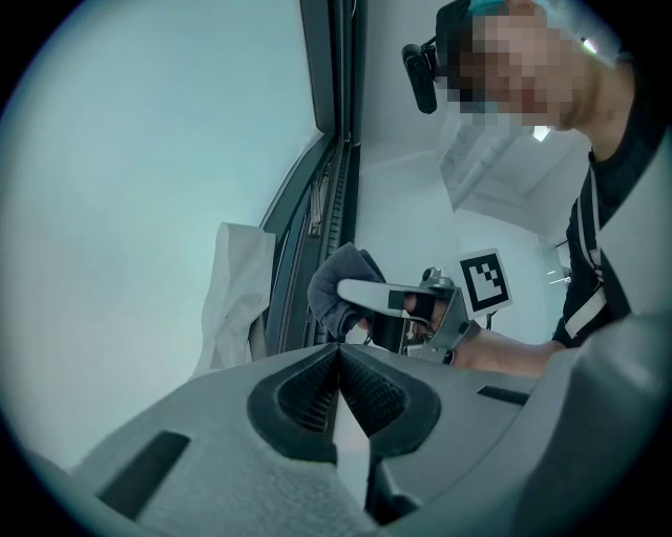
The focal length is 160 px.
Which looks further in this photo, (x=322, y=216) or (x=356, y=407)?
(x=322, y=216)

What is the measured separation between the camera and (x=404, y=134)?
1.378ft

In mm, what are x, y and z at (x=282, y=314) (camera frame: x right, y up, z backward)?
(-92, -84, -263)

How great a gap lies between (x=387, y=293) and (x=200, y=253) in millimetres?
227

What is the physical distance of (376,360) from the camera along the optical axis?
0.08 metres

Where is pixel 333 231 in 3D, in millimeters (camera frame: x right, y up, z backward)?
(-4, 62, -276)

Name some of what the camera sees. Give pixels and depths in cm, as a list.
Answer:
- cloth (332,287): 18.3 cm

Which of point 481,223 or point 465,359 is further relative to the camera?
point 481,223

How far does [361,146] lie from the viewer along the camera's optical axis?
440 mm

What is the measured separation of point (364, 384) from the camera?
3.02 inches

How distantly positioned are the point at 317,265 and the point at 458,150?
933 millimetres

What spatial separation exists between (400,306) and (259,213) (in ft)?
0.89

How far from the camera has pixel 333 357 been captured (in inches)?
3.73

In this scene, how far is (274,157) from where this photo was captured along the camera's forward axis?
26.0cm

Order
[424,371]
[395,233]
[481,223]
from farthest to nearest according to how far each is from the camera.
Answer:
[481,223] > [395,233] > [424,371]

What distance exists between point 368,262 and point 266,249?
0.510 feet

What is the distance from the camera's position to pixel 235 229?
0.647ft

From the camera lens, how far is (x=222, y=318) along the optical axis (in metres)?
0.17
